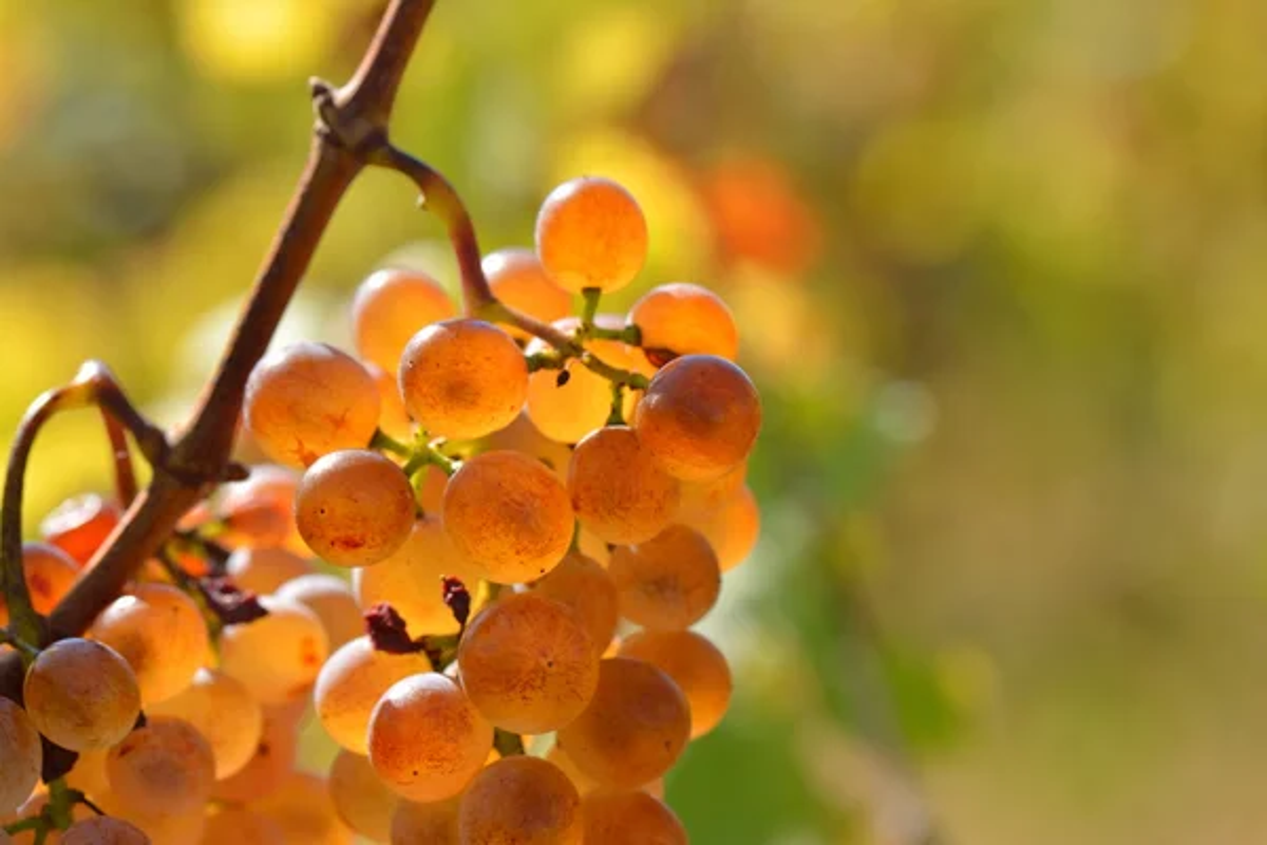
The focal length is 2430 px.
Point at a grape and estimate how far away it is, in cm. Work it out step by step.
Location: (528, 664)
Edges: (484, 609), (573, 717)
Apparent size = √((573 - 484)² + (717 - 609)²) = 140 px
Real size ≈ 1.4 cm
Distance from the camera = focal length · real size / apparent size = 2430 · 1.4 / 140 = 24.3 cm
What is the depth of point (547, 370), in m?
0.264
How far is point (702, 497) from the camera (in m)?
0.273
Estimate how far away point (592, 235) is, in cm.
27.3
